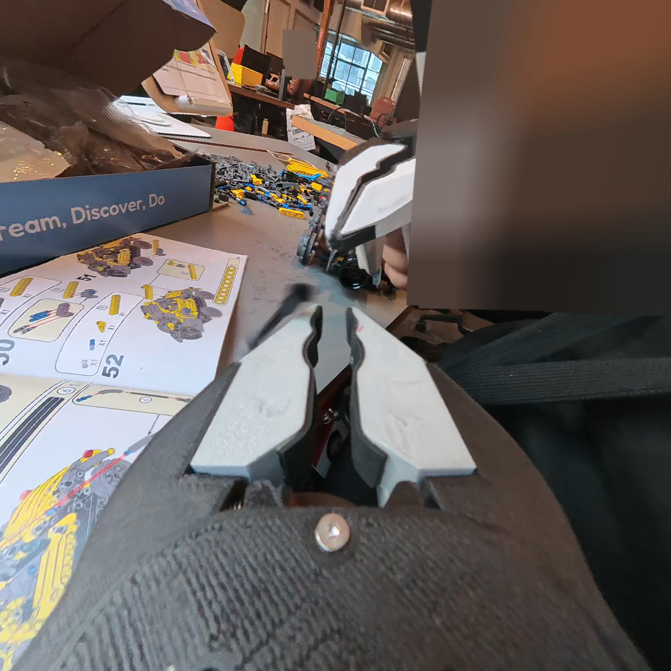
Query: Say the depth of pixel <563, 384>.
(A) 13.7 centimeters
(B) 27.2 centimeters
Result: (A)
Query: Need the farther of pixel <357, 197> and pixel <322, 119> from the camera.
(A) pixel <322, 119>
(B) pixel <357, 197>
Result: (A)
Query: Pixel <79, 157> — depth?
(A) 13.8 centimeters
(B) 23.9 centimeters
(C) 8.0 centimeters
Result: (B)
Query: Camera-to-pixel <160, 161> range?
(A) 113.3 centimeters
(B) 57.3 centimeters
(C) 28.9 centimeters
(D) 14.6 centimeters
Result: (C)
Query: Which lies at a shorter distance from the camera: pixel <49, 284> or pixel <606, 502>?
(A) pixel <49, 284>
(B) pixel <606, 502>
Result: (B)
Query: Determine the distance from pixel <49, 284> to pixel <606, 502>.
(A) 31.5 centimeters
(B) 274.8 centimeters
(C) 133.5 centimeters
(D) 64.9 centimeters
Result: (A)
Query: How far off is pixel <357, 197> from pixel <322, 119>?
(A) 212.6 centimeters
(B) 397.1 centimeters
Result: (B)
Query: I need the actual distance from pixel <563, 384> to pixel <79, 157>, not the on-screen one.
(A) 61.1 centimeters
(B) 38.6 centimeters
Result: (B)
